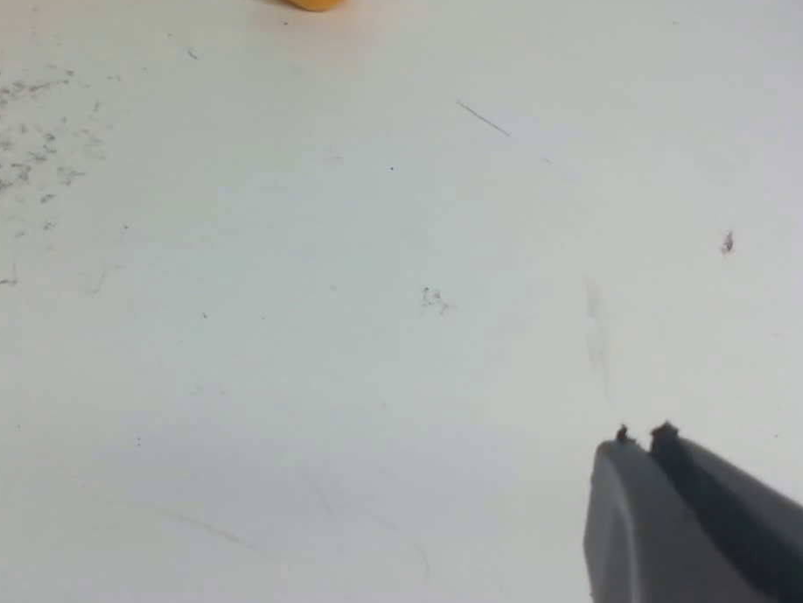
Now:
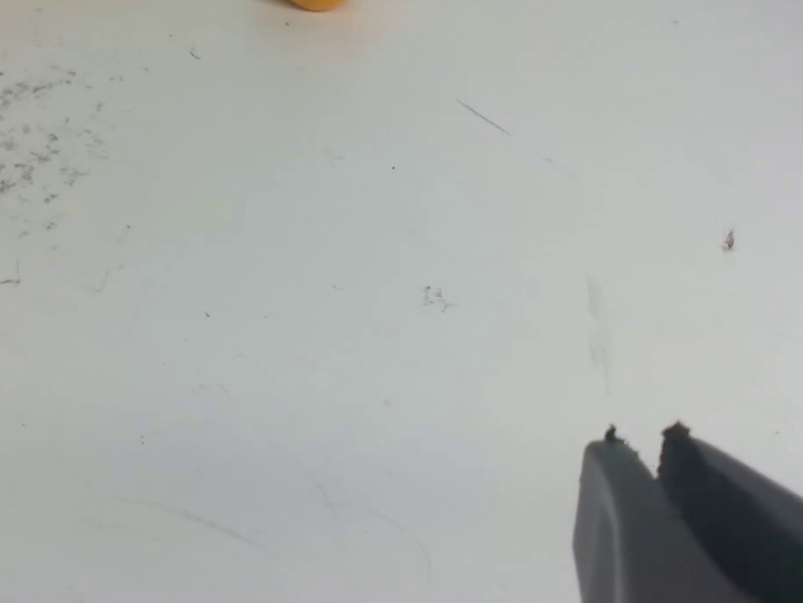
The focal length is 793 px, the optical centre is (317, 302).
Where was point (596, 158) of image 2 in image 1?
[594, 160]
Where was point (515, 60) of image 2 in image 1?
[514, 61]
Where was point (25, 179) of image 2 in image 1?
[22, 179]
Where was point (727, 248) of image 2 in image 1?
[726, 249]
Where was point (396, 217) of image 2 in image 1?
[394, 218]
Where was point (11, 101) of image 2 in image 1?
[8, 101]
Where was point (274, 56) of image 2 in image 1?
[272, 56]
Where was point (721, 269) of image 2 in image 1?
[719, 272]
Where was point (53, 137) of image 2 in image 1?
[50, 137]
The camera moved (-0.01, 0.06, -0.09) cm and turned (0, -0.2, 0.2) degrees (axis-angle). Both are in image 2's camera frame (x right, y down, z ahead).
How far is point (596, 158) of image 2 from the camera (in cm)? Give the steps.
In image 1: (594, 160)
Lens distortion: small
Corrected for the turn = (594, 160) rotated by (0, 0.2, -0.2) degrees = (597, 159)
Parallax in x = 597 - 596 = 1 px, too small to triangulate
Depth: about 37.7 cm
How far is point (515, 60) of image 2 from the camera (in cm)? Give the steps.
In image 1: (514, 61)
Lens distortion: small
Corrected for the turn = (514, 61) rotated by (0, 0.2, -0.2) degrees = (516, 60)
Parallax in x = 516 - 515 = 1 px, too small to triangulate
Depth: about 44.2 cm
